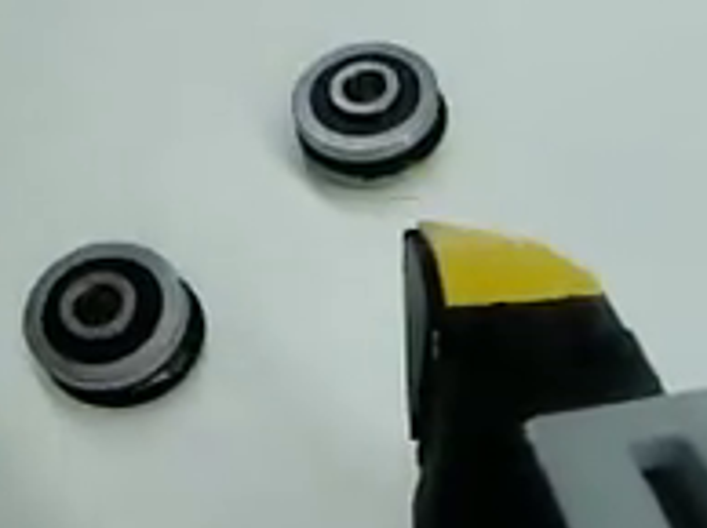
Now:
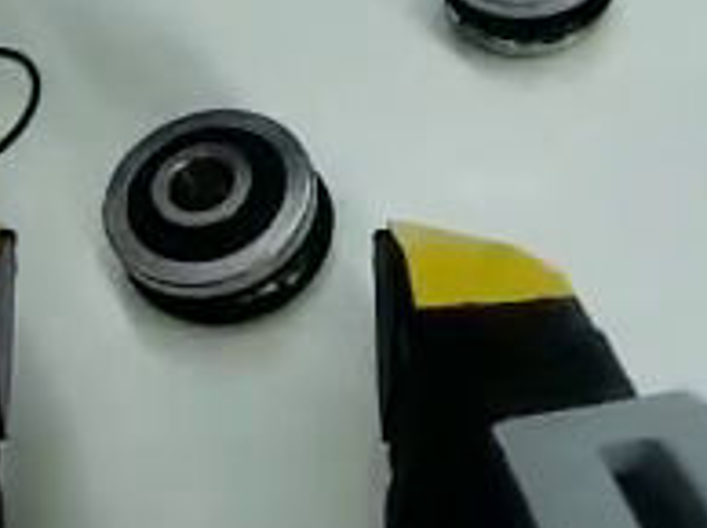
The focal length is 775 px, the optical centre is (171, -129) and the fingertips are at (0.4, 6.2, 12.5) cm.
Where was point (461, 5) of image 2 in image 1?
[311, 150]
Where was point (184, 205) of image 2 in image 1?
[85, 321]
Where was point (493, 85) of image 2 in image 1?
[343, 213]
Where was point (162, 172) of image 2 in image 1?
[67, 294]
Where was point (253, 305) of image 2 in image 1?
[146, 392]
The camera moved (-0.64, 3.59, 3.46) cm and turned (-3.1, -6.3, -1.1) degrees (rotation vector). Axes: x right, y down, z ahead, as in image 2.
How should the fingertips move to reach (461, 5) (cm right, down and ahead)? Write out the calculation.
Match in image 1: (311, 150)
Lens distortion: too large to triangulate
Estimated depth ≈ 16.6 cm
Right of the camera ≈ 6.6 cm
Down from the camera ≈ 3.1 cm
From the fingertips = (right, down, depth) - fingertips = (6.6, 3.1, 16.6) - (0.4, 6.2, 12.5) = (6.2, -3.1, 4.1) cm
Would the fingertips close on that exact spot? no
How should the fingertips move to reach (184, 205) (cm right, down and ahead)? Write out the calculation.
Match in image 1: (85, 321)
Lens distortion: too large to triangulate
Estimated depth ≈ 13.4 cm
Right of the camera ≈ 0.2 cm
Down from the camera ≈ 6.2 cm
From the fingertips = (right, down, depth) - fingertips = (0.2, 6.2, 13.4) - (0.4, 6.2, 12.5) = (-0.2, 0.0, 0.9) cm
Would the fingertips close on that exact spot? maybe
